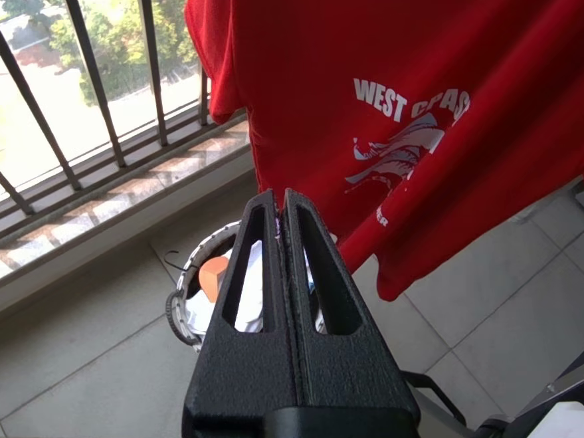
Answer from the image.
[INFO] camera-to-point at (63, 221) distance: 1.1 m
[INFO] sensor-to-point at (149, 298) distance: 1.3 m
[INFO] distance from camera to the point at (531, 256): 1.6 m
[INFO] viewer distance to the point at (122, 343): 1.3 m
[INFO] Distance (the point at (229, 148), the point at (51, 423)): 0.9 m
